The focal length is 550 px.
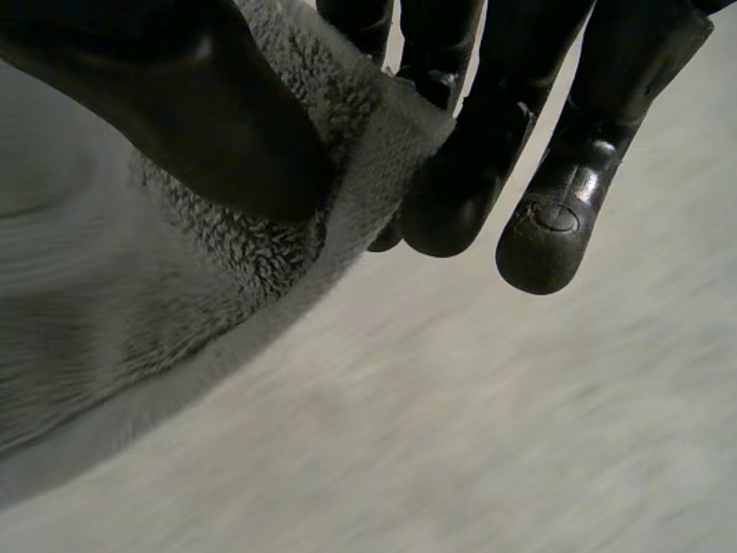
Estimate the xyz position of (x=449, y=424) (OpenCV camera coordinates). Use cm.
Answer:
(9.3, 16.9, 61.9)

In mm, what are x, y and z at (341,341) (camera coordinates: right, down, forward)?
(-31, 74, 621)

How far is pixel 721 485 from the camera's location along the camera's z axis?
0.669 m

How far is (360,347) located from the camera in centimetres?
62.4

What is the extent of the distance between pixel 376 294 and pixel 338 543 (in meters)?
0.275

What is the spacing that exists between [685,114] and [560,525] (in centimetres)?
61.8

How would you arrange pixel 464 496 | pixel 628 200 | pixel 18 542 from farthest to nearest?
pixel 628 200 → pixel 464 496 → pixel 18 542

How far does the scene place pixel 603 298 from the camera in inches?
27.84

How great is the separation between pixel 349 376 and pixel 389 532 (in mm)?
172

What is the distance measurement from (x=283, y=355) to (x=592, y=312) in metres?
0.395

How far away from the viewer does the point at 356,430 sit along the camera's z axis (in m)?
0.595

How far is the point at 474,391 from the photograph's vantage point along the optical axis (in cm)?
63.6

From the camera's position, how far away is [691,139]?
80.7 cm

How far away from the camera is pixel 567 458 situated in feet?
2.094

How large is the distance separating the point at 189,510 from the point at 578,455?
0.443 metres

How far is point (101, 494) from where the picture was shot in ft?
1.724

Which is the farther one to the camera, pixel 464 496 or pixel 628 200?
pixel 628 200

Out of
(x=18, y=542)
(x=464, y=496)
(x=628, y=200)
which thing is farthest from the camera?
(x=628, y=200)

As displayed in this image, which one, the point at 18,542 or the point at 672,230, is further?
the point at 672,230

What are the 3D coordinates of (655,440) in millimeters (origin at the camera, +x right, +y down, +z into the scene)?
(356, 203, 668)

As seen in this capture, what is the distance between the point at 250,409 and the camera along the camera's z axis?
0.579m

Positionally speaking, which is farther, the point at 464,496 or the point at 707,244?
the point at 707,244

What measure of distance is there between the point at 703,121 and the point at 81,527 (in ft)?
3.153
